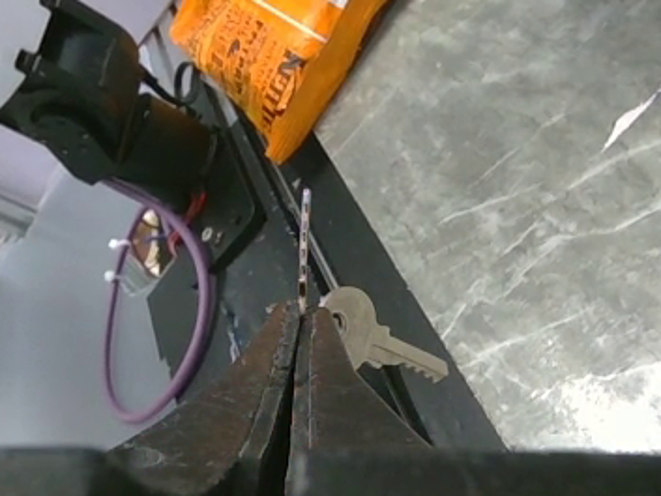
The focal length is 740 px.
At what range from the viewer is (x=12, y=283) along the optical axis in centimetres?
75.5

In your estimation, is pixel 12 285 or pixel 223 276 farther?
pixel 12 285

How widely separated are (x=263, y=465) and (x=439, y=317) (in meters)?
0.251

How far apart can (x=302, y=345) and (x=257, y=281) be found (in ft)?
1.024

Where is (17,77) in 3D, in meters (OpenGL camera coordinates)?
(-0.174, 0.095, -0.406)

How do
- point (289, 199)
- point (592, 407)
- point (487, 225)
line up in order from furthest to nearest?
point (289, 199) → point (487, 225) → point (592, 407)

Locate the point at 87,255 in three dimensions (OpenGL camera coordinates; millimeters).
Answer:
(-210, -6, -635)

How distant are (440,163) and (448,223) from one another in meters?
0.036

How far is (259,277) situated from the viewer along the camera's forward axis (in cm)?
42.9

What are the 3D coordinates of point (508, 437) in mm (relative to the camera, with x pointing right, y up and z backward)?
(65, -69, -271)

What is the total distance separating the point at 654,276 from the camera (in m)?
0.254

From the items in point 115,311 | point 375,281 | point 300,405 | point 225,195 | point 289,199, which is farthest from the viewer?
point 115,311

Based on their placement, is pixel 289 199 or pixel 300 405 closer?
pixel 300 405

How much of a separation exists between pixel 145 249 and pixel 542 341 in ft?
1.148

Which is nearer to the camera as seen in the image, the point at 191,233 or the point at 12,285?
the point at 191,233

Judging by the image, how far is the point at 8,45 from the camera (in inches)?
15.85

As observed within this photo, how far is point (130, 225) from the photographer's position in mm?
594

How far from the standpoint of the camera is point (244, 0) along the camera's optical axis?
0.504 meters

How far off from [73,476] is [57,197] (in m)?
0.781

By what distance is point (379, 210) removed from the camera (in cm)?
37.8

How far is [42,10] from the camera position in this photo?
0.417 m

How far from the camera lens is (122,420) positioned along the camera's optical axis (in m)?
0.468

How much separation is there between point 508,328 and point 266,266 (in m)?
0.176
